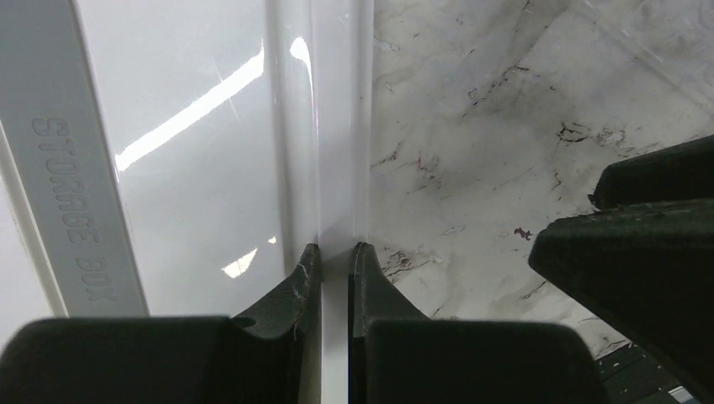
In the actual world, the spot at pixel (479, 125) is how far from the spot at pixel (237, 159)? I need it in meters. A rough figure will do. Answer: Around 0.10 m.
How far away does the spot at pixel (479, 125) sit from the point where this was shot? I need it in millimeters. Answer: Around 146 mm.
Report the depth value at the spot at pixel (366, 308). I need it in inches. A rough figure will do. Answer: Around 3 in.
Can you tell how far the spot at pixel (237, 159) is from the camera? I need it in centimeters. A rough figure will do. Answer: Around 14 cm.
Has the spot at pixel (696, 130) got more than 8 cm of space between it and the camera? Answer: Yes.
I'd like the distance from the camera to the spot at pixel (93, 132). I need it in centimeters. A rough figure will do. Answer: Around 13 cm.
